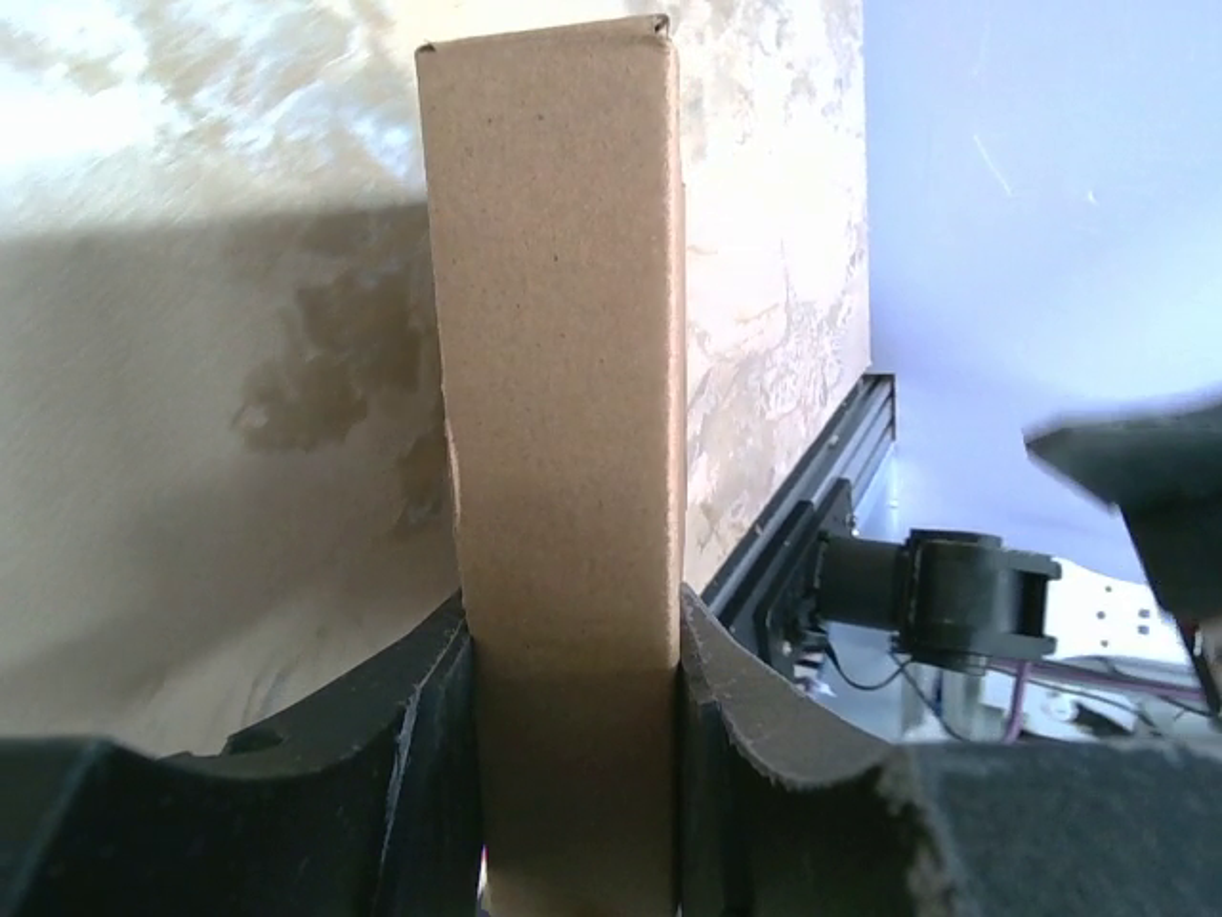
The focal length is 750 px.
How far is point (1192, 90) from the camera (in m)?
0.543
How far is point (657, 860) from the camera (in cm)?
10.8
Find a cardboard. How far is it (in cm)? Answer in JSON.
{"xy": [548, 125], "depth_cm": 8.4}
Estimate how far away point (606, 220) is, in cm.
8.6
